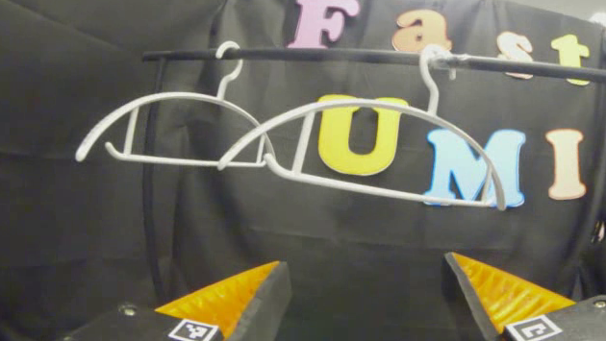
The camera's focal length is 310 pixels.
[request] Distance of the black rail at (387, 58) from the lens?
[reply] In camera coordinates, the black rail at (387, 58) has a depth of 34.1 centimetres.
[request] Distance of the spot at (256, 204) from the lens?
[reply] In camera coordinates, the spot at (256, 204) has a depth of 110.7 centimetres.
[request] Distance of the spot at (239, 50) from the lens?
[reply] In camera coordinates, the spot at (239, 50) has a depth of 40.9 centimetres.
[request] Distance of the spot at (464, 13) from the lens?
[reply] In camera coordinates, the spot at (464, 13) has a depth of 99.1 centimetres.
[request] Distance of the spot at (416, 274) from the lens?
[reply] In camera coordinates, the spot at (416, 274) has a depth of 100.1 centimetres.
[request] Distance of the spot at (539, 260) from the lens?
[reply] In camera coordinates, the spot at (539, 260) has a depth of 81.2 centimetres.
